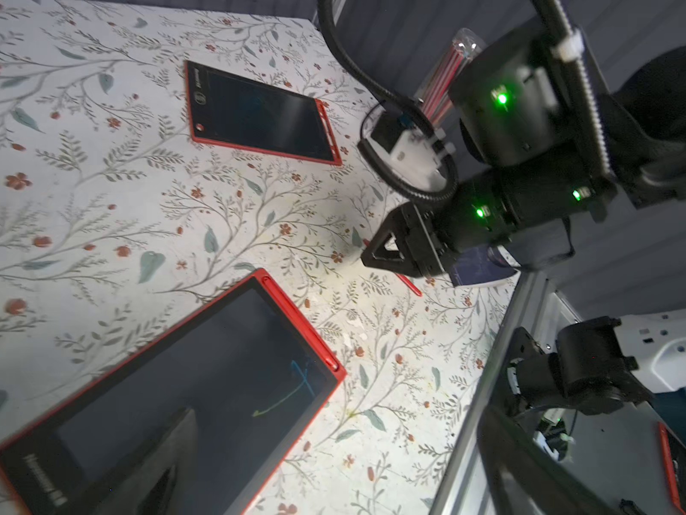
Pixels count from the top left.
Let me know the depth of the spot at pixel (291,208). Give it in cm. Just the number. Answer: 37.9
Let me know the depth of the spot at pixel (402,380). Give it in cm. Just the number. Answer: 34.6
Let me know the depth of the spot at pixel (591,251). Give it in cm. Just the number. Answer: 57.7
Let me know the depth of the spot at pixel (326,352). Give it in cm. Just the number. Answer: 30.9
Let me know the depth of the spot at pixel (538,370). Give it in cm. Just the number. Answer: 39.8
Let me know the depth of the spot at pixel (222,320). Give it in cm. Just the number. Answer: 27.1
